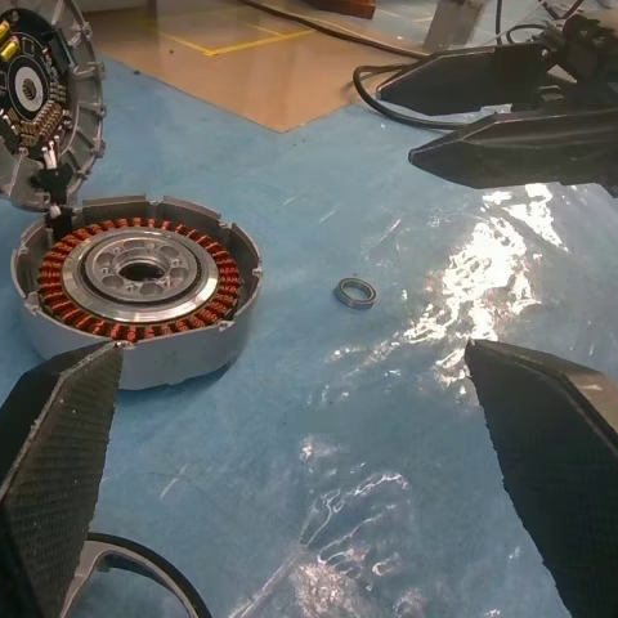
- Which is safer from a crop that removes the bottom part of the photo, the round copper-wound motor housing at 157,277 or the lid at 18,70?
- The lid
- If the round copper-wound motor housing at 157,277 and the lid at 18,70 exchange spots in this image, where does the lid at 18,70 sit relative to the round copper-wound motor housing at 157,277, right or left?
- Right
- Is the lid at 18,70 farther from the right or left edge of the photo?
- Right
